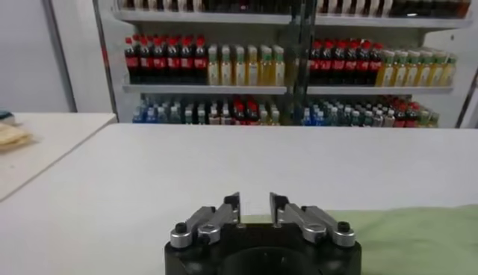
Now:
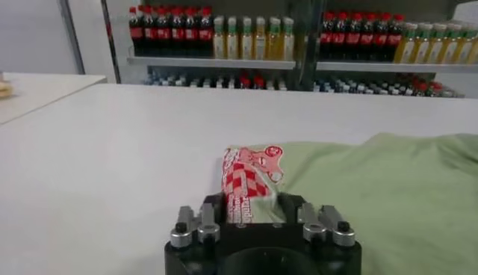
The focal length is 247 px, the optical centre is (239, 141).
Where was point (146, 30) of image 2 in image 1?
[142, 59]
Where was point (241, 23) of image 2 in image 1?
[234, 52]
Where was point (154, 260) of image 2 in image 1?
out of view
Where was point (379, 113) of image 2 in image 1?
[378, 149]
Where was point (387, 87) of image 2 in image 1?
[371, 108]
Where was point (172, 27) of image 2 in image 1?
[167, 56]
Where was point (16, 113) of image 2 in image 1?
[44, 163]
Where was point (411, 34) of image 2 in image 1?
[390, 61]
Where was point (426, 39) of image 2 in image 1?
[403, 65]
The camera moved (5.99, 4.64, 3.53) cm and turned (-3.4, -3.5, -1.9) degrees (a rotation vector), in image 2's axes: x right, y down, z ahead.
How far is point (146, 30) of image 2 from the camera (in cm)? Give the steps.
Match in image 1: (142, 59)
Lens distortion: small
With the camera's turn undone = (142, 59) rotated by (3.4, 3.5, 1.9) degrees = (160, 41)
Shift in x = 160 - 146 = 14 px
Pixels from centre = 160 - 239 = -79 px
Depth = (focal length × move right - pixels from centre × move ahead) / shift = (247 × 5.99 - (-79) × 3.53) / 14 = (1479.53 - (-278.87)) / 14 = 1758.4 / 14 = 125.6 cm
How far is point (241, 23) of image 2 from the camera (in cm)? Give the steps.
Match in image 1: (234, 52)
Lens distortion: small
With the camera's turn undone = (234, 52) rotated by (3.4, 3.5, 1.9) degrees = (252, 35)
Shift in y = 35 - 23 = 12 px
Pixels from centre = 35 - 141 = -106 px
Depth = (focal length × move down - pixels from centre × move ahead) / shift = (247 × 4.64 - (-106) × 3.53) / 12 = (1146.08 - (-374.18)) / 12 = 1520.26 / 12 = 126.7 cm
